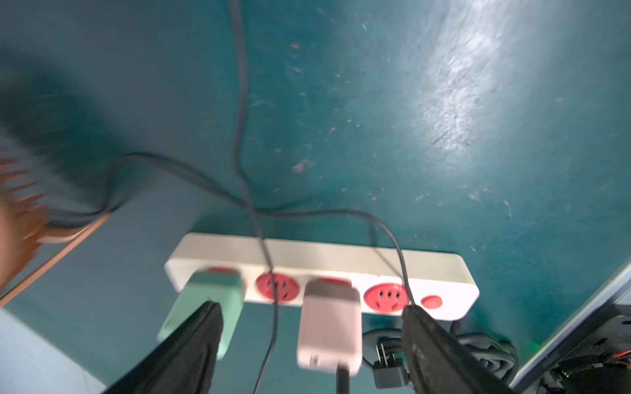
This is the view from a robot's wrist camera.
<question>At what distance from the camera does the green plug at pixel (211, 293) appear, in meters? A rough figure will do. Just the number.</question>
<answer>0.16</answer>
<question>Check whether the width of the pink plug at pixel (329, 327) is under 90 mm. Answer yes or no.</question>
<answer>yes</answer>
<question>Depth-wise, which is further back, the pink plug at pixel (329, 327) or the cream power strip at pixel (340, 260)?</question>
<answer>cream power strip</answer>
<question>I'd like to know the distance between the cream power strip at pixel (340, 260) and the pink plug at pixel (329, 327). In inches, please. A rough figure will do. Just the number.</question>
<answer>2</answer>
